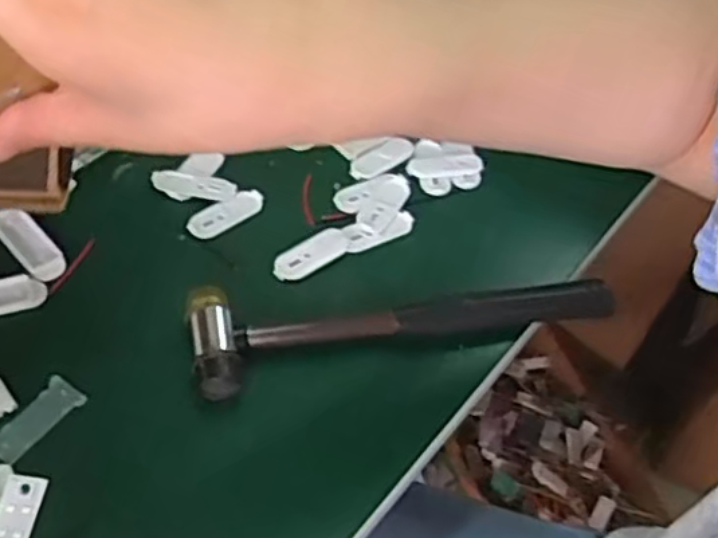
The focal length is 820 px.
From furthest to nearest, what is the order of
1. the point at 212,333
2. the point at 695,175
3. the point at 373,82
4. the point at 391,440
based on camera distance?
1. the point at 391,440
2. the point at 212,333
3. the point at 695,175
4. the point at 373,82

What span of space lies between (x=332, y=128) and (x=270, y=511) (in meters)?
0.275

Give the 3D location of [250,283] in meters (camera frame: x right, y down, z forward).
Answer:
(-0.063, 0.008, 0.468)

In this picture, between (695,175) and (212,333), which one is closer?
(695,175)

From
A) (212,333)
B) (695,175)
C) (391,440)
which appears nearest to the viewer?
(695,175)

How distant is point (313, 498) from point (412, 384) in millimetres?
85

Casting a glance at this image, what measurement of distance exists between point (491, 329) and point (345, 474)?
11.6cm

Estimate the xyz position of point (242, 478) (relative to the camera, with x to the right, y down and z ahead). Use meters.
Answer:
(-0.065, 0.116, 0.456)

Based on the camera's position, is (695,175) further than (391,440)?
No

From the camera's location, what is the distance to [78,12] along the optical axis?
21.0 cm

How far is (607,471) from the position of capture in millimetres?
1214

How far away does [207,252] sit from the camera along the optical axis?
471 mm

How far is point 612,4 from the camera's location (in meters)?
0.323

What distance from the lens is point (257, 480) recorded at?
1.501 feet

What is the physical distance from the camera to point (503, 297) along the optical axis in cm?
46.5

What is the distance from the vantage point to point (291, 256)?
0.477 m

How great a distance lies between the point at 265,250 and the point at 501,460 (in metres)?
0.802

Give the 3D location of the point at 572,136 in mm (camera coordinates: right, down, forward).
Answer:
(85, -53, 336)

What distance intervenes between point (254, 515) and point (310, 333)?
109mm

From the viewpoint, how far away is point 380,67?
24.6 cm

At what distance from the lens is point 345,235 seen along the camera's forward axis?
0.495 m

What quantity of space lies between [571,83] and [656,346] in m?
1.070
